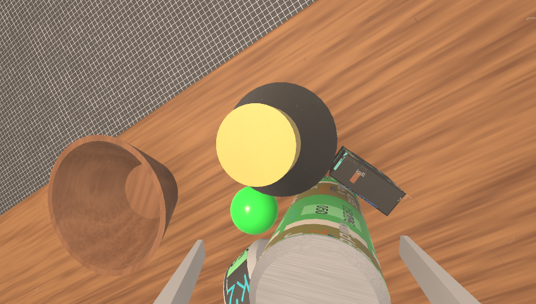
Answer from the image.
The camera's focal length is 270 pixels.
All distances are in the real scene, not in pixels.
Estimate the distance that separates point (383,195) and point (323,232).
6.8 cm
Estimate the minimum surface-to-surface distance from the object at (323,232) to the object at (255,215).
1.1 cm
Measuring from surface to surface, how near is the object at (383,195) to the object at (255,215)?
5.2 cm
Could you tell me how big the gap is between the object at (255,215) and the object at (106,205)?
4.8 cm
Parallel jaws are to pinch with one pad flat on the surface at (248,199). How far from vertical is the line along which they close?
39 degrees
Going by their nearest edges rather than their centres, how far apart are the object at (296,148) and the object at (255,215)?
2.2 cm
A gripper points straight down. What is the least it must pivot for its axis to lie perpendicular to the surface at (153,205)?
0 degrees
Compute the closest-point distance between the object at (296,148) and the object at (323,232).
0.8 cm
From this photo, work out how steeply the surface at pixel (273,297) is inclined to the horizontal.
0 degrees
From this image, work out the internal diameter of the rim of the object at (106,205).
10.5 cm
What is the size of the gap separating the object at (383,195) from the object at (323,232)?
0.6 cm
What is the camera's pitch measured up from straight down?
15 degrees
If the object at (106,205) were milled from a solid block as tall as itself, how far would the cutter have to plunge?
5.4 cm
